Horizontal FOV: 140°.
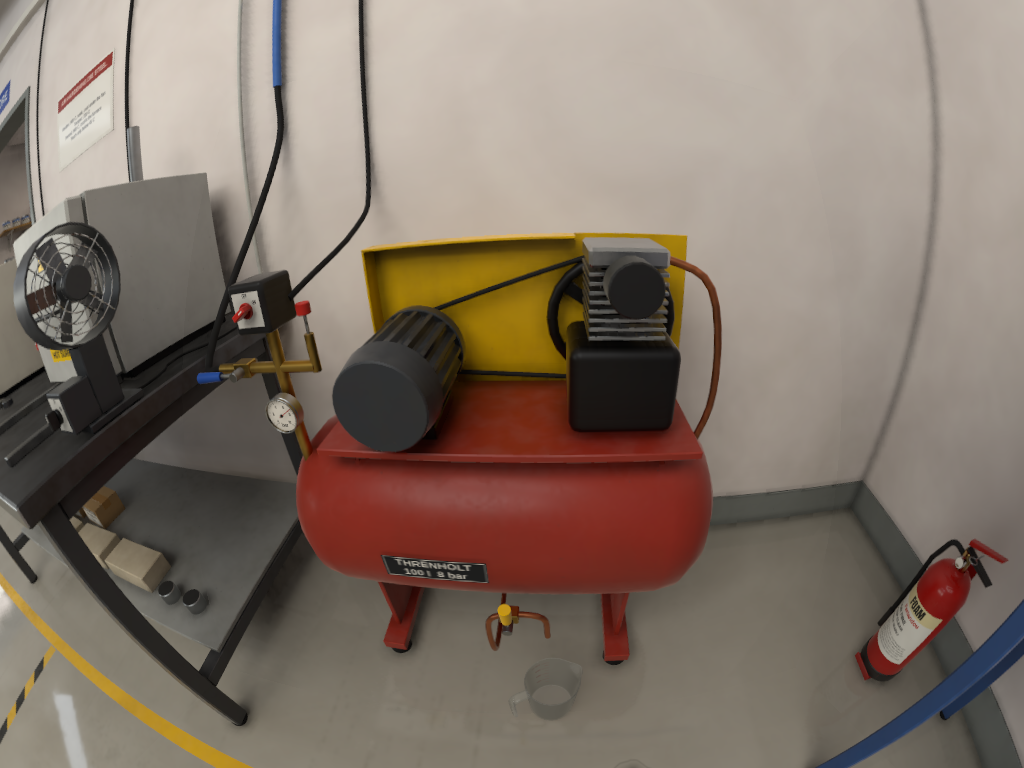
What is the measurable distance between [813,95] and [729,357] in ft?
2.44

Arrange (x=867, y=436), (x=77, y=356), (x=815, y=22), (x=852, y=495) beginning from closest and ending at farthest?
(x=77, y=356) < (x=815, y=22) < (x=867, y=436) < (x=852, y=495)

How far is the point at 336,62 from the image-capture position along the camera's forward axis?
0.75 metres

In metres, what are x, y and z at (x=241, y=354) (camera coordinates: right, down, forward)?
(-0.672, -0.073, 0.892)

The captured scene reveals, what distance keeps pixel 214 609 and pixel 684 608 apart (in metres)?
1.27

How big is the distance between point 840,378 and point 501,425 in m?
1.05

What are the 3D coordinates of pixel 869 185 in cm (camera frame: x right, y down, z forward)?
(95.3, -52.9, 74.1)

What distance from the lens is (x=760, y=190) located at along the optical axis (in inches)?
31.83

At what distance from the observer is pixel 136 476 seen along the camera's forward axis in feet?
4.08

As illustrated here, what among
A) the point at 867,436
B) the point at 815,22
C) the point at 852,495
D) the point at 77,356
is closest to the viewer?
the point at 77,356

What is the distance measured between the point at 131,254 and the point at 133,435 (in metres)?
0.40

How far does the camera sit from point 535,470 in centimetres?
70.2

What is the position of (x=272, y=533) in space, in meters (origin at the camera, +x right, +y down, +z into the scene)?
(-0.705, 0.440, 1.043)

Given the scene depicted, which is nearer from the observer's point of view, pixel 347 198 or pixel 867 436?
pixel 347 198

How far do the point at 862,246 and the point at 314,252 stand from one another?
4.849ft

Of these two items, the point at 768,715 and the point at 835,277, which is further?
the point at 835,277

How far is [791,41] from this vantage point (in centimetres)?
61.3

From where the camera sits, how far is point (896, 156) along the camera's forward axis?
2.237 ft

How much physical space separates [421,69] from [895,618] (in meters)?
1.75

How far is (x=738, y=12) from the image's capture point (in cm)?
60.6

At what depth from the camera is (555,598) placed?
1.08 m

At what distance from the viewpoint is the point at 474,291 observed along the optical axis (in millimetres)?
807

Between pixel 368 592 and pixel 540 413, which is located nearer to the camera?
pixel 540 413
